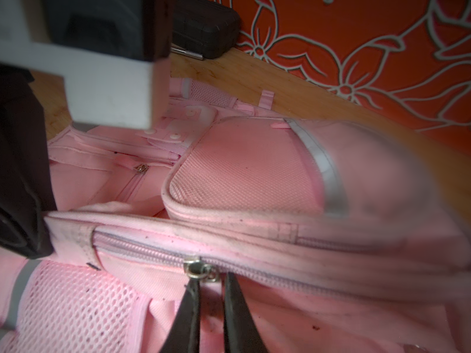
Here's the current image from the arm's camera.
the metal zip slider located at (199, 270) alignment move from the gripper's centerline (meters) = left 0.005; up 0.009
